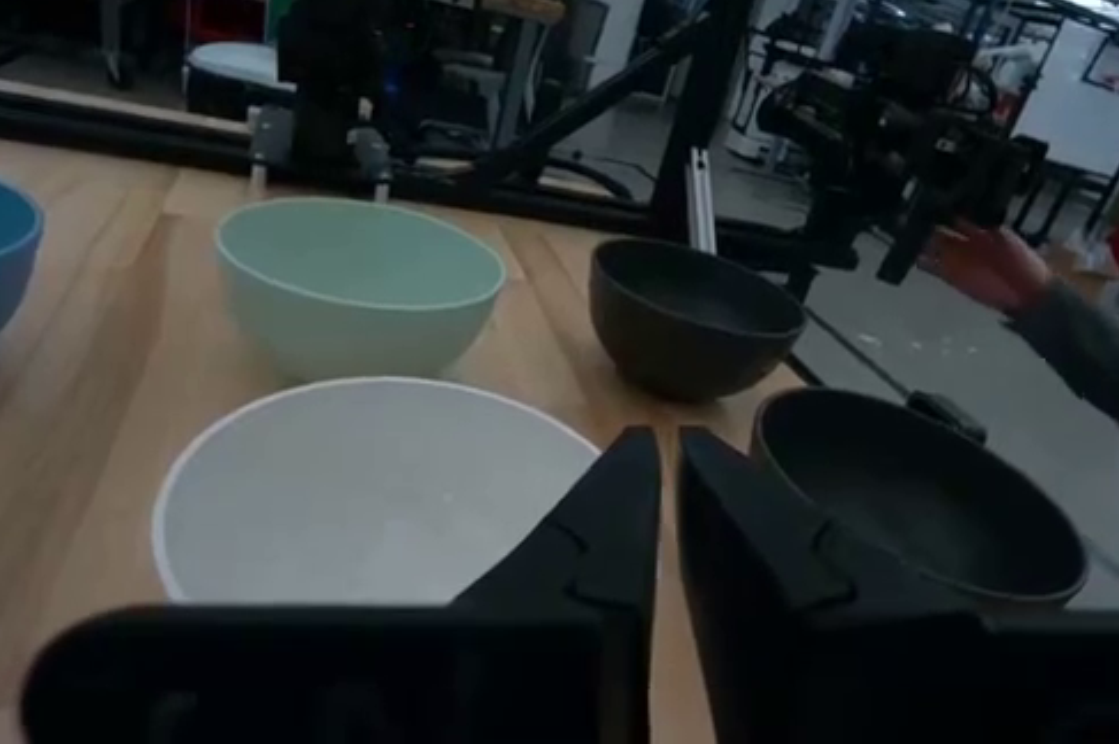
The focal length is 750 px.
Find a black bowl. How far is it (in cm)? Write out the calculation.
Location: (662, 318)
Edges: (592, 294), (782, 357)
Apparent size = sqrt((782 - 592)^2 + (357 - 294)^2) = 200 px
Physical size: about 12.8 cm
Distance from the camera = focal length * physical size / apparent size = 750 * 12.8 / 200 = 48.0 cm
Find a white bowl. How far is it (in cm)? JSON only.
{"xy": [361, 490], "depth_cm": 29.2}
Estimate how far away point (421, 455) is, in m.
0.303
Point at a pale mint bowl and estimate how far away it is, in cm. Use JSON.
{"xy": [361, 283], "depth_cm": 48.4}
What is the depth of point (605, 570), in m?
0.064
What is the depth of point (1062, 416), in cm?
336.3
